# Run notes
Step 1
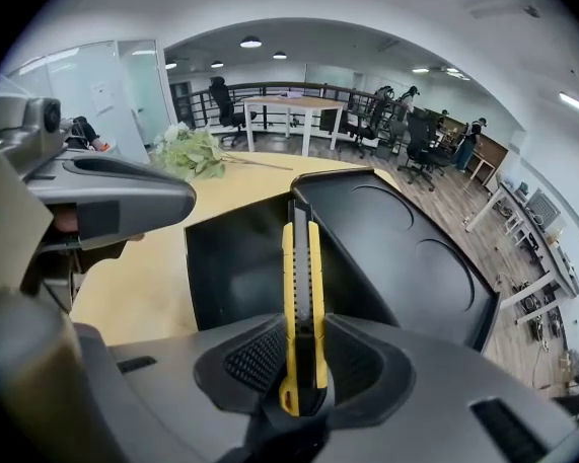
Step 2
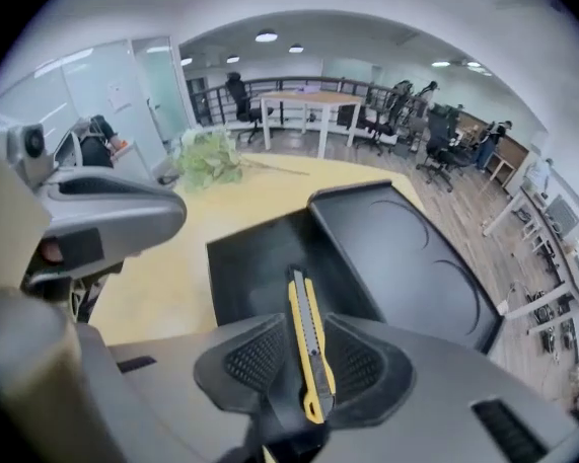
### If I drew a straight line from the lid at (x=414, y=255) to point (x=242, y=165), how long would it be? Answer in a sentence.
In the real scene, the lid at (x=414, y=255) and point (x=242, y=165) are separated by 15.0 inches, point to point.

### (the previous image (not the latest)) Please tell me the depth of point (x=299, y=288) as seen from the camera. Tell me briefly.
The depth of point (x=299, y=288) is 3.7 inches.

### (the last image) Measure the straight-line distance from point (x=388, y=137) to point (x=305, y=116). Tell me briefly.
Between point (x=388, y=137) and point (x=305, y=116), the distance is 57.8 inches.

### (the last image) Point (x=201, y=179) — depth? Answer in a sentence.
The distance from the camera to point (x=201, y=179) comes out to 12.3 inches.

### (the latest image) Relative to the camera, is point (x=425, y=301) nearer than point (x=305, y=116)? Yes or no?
Yes.

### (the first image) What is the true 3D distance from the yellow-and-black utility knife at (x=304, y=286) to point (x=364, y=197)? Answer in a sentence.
A straight line from the yellow-and-black utility knife at (x=304, y=286) to point (x=364, y=197) would be 4.7 inches long.

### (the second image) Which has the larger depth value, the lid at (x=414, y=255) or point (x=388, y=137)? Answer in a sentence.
Of the two, the lid at (x=414, y=255) and point (x=388, y=137), the farther is point (x=388, y=137).

